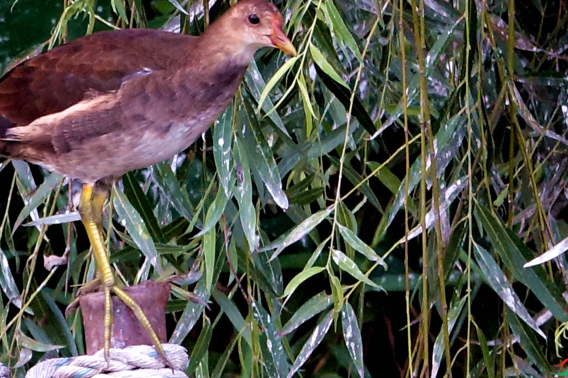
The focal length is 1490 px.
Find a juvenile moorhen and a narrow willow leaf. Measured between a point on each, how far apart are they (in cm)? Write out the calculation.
Juvenile moorhen: pixel (113, 107), depth ≈ 106.9 cm
Narrow willow leaf: pixel (518, 261), depth ≈ 108.2 cm
Offset in the image plane ≈ 31.4 cm
Depth offset = 108.2 − 106.9 = 1.3 cm
Distance = √(offset in the image plane² + depth offset²) = √(31.4² + 1.3²) = 31.4 cm
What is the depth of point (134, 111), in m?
1.06
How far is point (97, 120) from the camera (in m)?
1.07
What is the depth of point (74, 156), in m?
1.08
